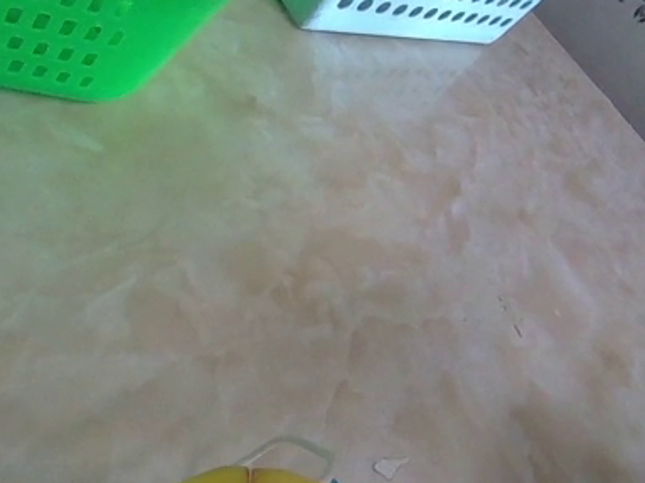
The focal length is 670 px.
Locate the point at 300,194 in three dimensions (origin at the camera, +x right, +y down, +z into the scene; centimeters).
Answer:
(-0.9, -1.9, 26.5)

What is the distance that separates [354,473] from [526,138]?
280 mm

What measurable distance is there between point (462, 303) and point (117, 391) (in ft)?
0.536

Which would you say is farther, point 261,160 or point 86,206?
point 261,160

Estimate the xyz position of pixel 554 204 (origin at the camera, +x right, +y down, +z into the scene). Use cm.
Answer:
(13.1, -2.1, 39.5)

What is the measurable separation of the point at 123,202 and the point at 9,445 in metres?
0.087

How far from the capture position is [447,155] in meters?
0.354

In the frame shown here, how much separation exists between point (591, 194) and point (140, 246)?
1.062ft

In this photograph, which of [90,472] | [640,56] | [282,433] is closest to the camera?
[90,472]

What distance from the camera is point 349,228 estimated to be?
272mm

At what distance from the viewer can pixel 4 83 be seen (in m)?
0.195

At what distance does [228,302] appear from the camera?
0.700 feet

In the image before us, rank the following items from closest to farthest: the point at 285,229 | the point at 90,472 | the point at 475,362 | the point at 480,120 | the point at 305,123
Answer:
the point at 90,472, the point at 285,229, the point at 475,362, the point at 305,123, the point at 480,120

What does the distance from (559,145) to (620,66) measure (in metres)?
0.224

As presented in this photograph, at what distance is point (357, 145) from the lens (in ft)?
1.012

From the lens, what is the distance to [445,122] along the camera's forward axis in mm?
373

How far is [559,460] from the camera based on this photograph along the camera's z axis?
0.271 m

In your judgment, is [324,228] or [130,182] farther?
[324,228]

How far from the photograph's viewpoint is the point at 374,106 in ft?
1.104

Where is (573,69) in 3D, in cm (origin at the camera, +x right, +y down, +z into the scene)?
(19.6, -13.5, 55.0)

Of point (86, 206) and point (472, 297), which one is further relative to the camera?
point (472, 297)

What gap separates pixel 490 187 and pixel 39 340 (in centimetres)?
26.0

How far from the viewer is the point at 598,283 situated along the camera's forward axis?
14.73 inches
